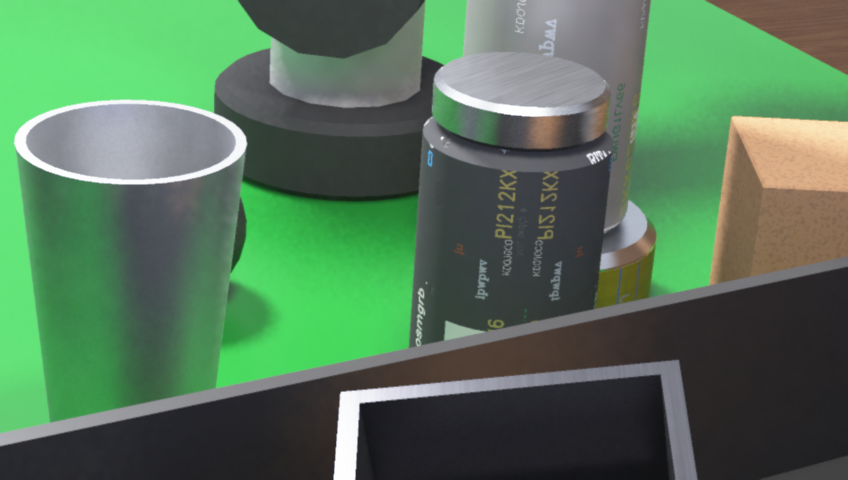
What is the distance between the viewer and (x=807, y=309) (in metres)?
0.61

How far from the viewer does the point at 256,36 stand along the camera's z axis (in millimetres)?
1023

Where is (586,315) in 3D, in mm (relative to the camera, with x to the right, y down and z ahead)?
(47, 22, 572)

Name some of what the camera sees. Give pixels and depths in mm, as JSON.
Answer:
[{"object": "jar", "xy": [510, 195], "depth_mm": 623}]

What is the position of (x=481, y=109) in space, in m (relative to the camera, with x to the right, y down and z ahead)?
(0.018, -0.041, 0.617)

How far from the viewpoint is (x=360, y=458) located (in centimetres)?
49.0

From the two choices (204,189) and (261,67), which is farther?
(261,67)

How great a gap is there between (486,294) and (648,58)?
0.42 metres

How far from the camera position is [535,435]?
1.656 feet

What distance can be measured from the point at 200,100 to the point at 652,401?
0.47 meters

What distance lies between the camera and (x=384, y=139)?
2.682ft

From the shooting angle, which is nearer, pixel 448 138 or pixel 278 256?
pixel 448 138

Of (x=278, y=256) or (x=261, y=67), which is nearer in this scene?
(x=278, y=256)

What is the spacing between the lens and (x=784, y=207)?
2.214 feet

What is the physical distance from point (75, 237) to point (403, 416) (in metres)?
0.12

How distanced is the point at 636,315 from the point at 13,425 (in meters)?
0.21

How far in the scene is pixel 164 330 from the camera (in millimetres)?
575

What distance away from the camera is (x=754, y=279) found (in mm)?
602
